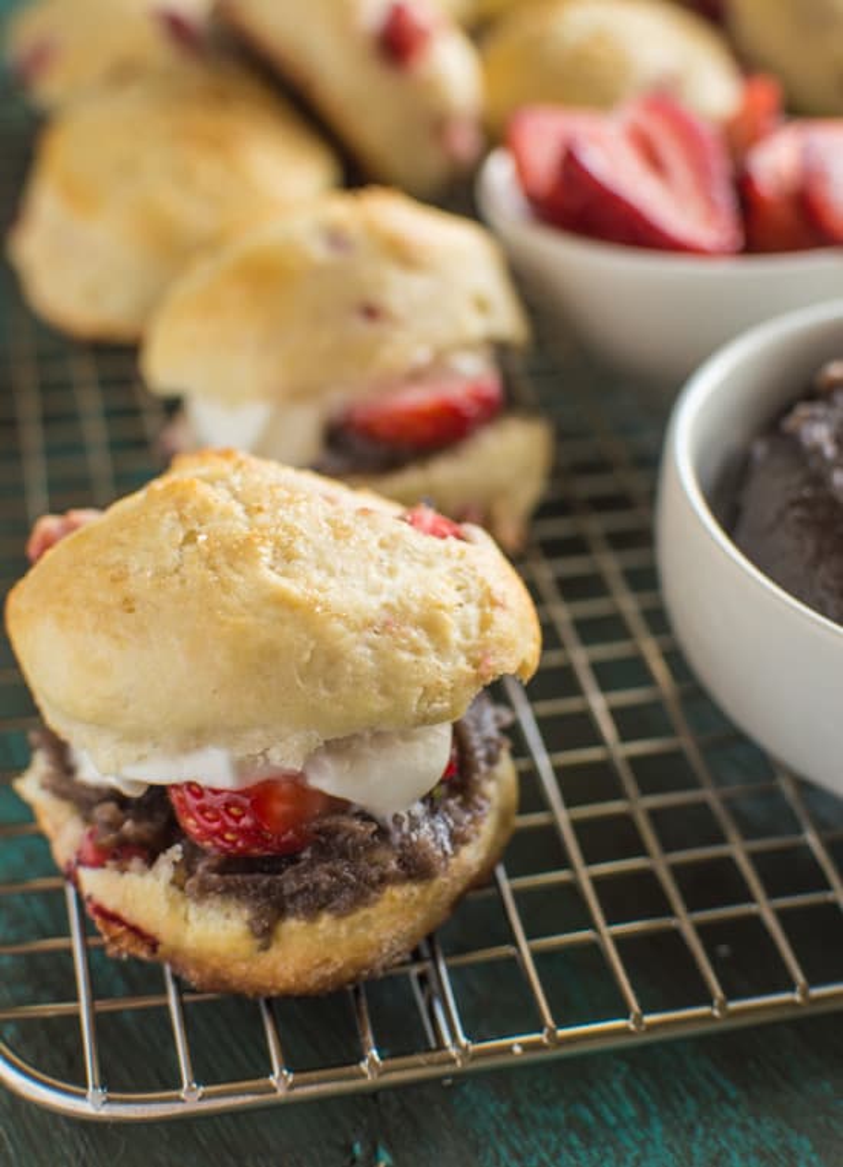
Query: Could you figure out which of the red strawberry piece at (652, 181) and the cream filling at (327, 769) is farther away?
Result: The red strawberry piece.
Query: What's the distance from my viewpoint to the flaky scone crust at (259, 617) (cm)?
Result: Approximately 27.3 centimeters.
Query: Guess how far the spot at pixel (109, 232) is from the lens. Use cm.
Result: Approximately 42.4 centimeters.
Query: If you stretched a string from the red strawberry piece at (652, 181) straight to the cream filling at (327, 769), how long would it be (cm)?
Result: Approximately 16.1 centimeters.
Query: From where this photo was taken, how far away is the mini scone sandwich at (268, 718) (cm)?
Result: Approximately 27.0 centimeters.
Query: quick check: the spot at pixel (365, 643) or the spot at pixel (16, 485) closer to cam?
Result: The spot at pixel (365, 643).
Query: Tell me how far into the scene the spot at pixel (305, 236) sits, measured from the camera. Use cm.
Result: Approximately 37.3 centimeters.
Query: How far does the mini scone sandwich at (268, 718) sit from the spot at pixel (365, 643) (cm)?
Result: Approximately 1.6 centimeters.
